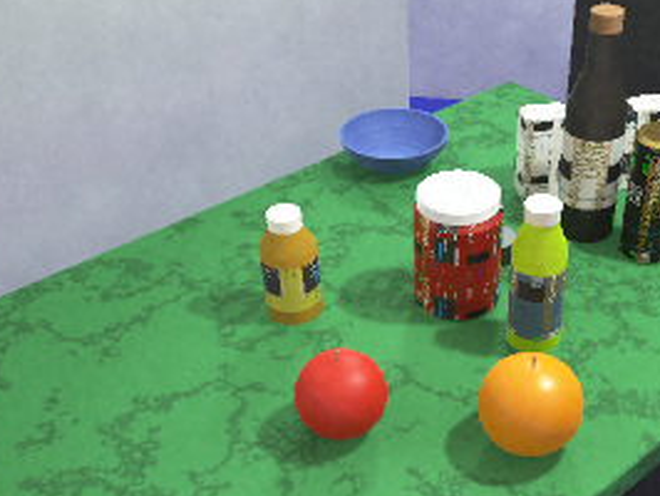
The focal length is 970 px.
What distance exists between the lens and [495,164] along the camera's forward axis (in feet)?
3.683

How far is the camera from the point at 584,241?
38.46 inches

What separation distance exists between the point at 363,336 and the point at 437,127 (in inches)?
13.98

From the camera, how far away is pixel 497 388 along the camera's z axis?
27.97 inches

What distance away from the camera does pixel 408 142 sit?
45.80 inches

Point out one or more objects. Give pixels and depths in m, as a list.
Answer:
- can (653,192): 0.890 m
- bottle (537,276): 0.794 m
- jar (457,244): 0.832 m

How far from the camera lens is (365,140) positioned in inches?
45.71

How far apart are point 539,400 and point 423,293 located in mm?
214

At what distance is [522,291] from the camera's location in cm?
80.9

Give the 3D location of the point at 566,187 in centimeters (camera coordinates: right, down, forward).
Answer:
(23.6, -6.1, 95.8)

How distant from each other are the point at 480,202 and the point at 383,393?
0.634 ft

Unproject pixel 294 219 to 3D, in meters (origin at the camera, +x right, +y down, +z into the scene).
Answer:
(-0.030, -0.024, 0.852)

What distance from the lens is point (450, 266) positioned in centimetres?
84.6

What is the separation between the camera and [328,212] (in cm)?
105.9
